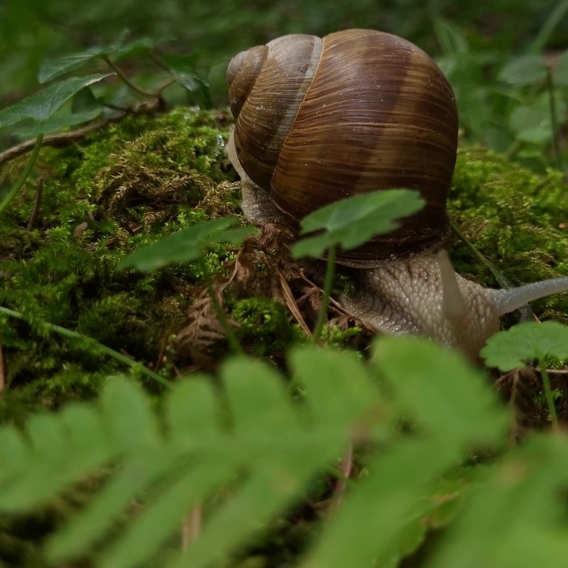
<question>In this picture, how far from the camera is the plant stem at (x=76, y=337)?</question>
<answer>11.0 cm.</answer>
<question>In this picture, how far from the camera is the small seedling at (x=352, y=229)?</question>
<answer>9.3 cm.</answer>
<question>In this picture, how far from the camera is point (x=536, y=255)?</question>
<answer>15.0 cm.</answer>
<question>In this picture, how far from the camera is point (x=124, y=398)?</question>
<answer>6.6 cm.</answer>
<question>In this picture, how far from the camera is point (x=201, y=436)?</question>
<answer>6.2 cm.</answer>
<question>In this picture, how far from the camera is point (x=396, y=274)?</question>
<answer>14.0 cm.</answer>
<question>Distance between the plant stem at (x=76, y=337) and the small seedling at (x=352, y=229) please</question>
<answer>4.8 cm.</answer>
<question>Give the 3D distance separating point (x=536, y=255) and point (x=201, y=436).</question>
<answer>10.7 cm.</answer>
